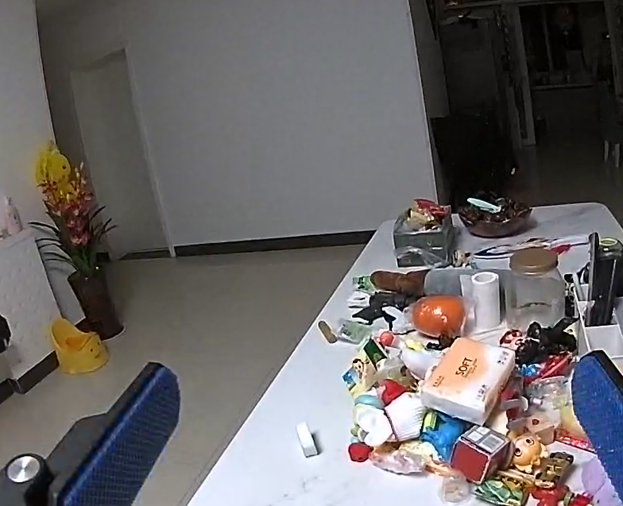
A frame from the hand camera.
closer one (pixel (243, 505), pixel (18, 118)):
pixel (243, 505)
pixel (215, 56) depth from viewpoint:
3.64 m
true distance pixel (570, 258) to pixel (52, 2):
4.57 m
